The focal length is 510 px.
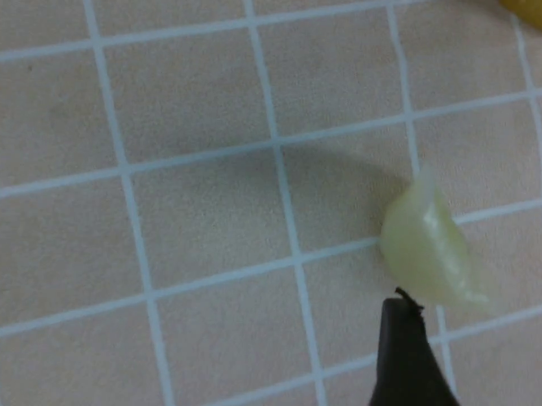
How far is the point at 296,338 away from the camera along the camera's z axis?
0.18 metres

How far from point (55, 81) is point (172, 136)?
0.04m

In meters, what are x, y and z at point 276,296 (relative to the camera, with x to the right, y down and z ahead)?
(0.002, 0.032, 0.175)

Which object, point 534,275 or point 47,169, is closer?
point 47,169

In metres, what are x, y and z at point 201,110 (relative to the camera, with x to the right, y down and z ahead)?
(-0.023, -0.031, 0.171)

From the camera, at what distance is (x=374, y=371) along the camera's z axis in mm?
182

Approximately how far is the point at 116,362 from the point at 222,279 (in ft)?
0.14

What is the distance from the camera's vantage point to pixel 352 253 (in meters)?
0.18

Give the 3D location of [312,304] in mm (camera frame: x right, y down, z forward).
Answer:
(15, 36, 178)

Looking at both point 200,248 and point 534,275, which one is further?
point 534,275

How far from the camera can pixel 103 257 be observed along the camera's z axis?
16.6cm

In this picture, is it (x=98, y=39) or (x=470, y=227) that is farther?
(x=470, y=227)

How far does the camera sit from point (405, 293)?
0.604 feet

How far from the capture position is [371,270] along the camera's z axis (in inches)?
7.15

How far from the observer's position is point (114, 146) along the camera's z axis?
0.17 meters

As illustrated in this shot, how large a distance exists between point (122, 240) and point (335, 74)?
0.299 ft

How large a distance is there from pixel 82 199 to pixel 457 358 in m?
0.14

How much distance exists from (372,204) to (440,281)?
0.129 ft

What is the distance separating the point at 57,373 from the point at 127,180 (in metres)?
0.06

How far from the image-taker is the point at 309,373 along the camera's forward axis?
0.18 m

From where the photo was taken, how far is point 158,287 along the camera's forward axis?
0.17 metres
